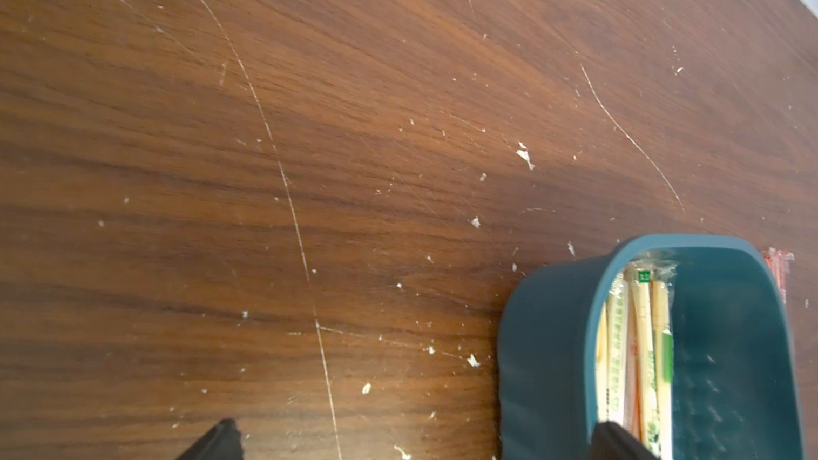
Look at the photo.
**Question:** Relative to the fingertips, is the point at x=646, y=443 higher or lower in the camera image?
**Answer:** The point at x=646, y=443 is lower in the camera image.

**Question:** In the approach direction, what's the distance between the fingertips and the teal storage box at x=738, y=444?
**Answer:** It's 72 millimeters.

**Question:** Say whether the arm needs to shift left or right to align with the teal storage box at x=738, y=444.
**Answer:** Confirmed: right.

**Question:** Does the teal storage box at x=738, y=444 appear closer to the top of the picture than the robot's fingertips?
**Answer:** No.

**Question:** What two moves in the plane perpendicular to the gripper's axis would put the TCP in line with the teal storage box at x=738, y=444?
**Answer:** Move the gripper 192 millimeters to the right and 120 millimeters down.

